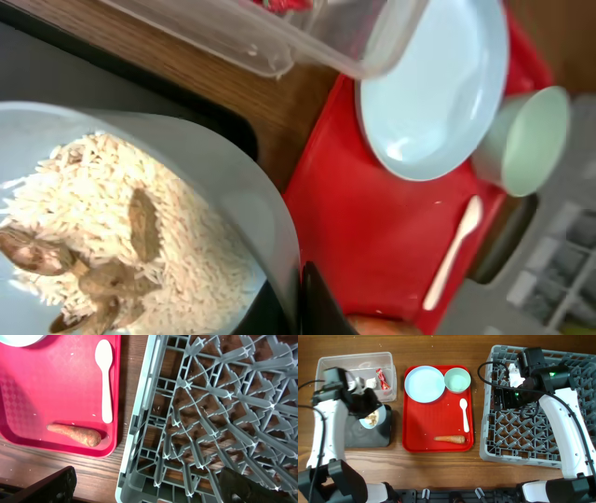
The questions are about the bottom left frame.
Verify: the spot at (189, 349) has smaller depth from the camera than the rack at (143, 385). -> No
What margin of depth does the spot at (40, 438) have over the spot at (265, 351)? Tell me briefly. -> The gap is 116 millimeters.
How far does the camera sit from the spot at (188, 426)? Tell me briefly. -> I'd say 282 millimeters.
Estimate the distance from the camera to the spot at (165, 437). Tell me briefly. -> The spot at (165, 437) sits about 283 millimeters away.
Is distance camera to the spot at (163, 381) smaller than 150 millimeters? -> No
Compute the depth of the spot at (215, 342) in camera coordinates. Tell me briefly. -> Maybe 239 millimeters.
